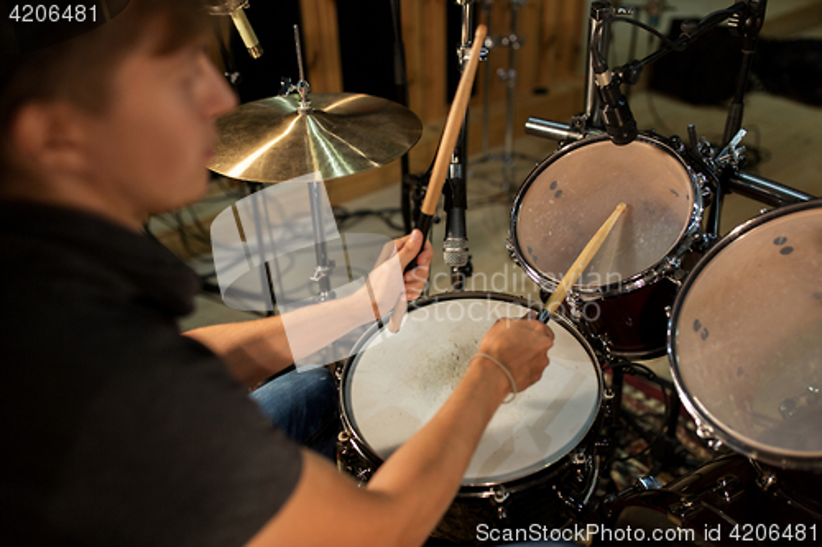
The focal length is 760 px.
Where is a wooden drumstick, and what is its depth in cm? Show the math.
Location: (444, 160)
Opposite edges: (392, 330), (484, 25)
Apparent size = √((484 − 392)² + (330 − 25)²) = 319 px
True size ≈ 38.2 cm
Distance from the camera = focal length × true size ÷ apparent size = 760 × 38.2 ÷ 319 = 91.0 cm
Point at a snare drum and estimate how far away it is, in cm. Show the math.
Location: (517, 434)
Opposite edges: (352, 355), (595, 470)
Apparent size = √((595 − 352)² + (470 − 355)²) = 269 px
True size ≈ 36.4 cm
Distance from the camera = focal length × true size ÷ apparent size = 760 × 36.4 ÷ 269 = 102.8 cm
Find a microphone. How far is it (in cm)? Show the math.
Location: (615, 109)
Opposite edges: (604, 69), (627, 143)
Apparent size = √((627 − 604)² + (143 − 69)²) = 77 px
True size ≈ 10.9 cm
Distance from the camera = focal length × true size ÷ apparent size = 760 × 10.9 ÷ 77 = 107.6 cm
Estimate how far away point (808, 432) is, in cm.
95.8
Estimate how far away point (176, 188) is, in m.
0.70
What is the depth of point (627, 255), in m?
1.23
